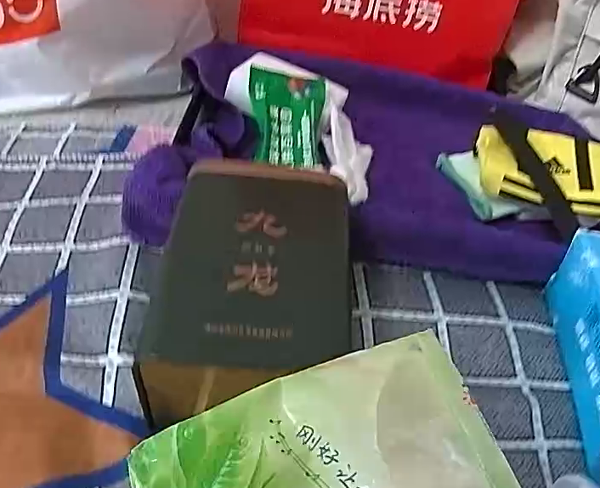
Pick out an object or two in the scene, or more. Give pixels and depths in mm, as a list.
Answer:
- purple towel (416, 179): 368 mm
- dark green tin (254, 281): 199 mm

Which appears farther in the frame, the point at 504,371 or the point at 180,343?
the point at 504,371

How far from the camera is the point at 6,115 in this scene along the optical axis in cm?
37.5

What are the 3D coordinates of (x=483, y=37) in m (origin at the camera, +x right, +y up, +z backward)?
(0.152, 0.188, -0.415)

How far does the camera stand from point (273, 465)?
0.312ft

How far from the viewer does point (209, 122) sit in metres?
0.34

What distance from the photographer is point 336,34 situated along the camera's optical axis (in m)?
0.42

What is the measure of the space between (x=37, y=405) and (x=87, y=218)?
0.416ft

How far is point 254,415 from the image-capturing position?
0.334ft

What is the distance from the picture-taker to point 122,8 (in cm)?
33.1

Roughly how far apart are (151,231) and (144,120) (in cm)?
14.5

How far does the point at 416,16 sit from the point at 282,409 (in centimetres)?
39.1

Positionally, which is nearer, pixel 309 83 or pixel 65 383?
pixel 65 383

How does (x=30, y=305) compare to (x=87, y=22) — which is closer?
(x=30, y=305)

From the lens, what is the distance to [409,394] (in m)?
0.11

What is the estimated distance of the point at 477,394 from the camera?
24.3 cm

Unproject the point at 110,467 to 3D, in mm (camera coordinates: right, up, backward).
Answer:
(-82, -90, -195)

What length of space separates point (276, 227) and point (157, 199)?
0.272 feet
